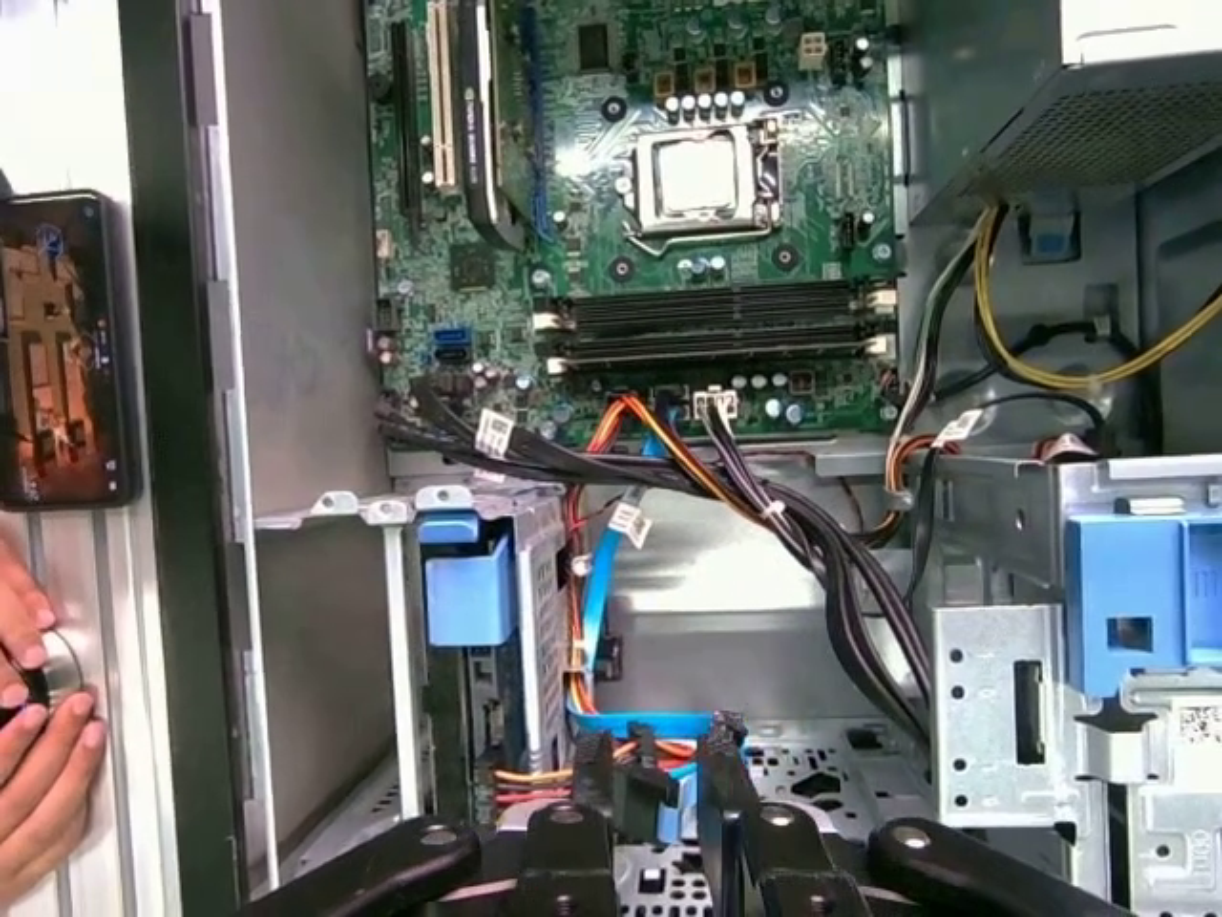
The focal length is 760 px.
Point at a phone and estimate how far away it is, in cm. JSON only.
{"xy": [65, 363], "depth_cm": 39.4}
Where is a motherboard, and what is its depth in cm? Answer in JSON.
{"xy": [634, 195], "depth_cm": 34.8}
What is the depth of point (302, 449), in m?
0.295
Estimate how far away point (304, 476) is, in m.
0.295
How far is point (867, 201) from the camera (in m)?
0.340
